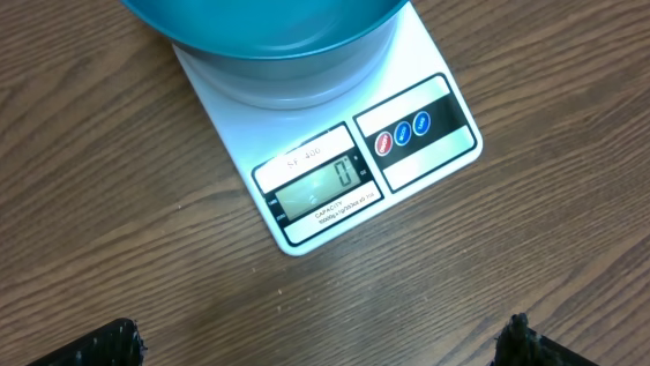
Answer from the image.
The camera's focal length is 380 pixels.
- How far the fingers are from the blue bowl at x=243, y=29? Say it as you would aloud.
- nineteen centimetres
- How much more forward travel do the fingers need to be level with the white scale at x=342, y=137? Say it as you would aloud.
- sixteen centimetres
- the move, not forward, that aims the claw at the white scale at x=342, y=137? Say it as you would aloud.
- one centimetre right, one centimetre up
